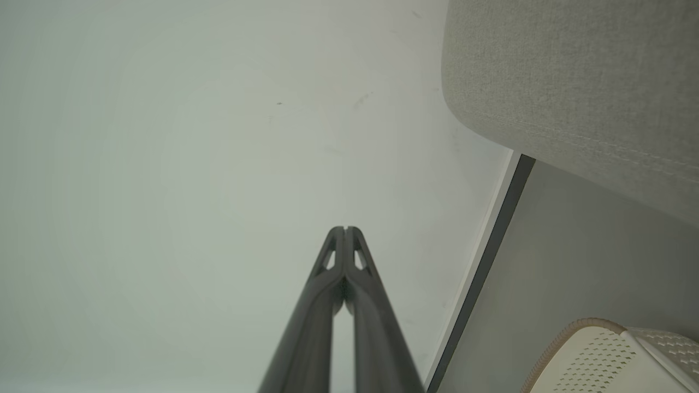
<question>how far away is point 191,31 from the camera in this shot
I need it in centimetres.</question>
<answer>46.9cm</answer>
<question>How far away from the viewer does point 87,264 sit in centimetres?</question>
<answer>67.6cm</answer>
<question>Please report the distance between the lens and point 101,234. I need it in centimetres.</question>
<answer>63.9cm</answer>
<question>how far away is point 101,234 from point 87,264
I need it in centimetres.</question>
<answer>11.9cm</answer>
